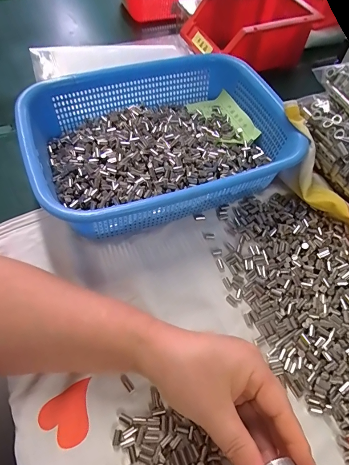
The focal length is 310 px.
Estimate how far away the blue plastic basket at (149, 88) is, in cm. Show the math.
Edges: (34, 195), (304, 135)
Actual span ≈ 31.8 cm
Apparent span = √((304 − 34)² + (195 − 135)²) = 277 px
Depth = focal length × actual span ÷ apparent span = 310 × 31.8 ÷ 277 = 35.6 cm
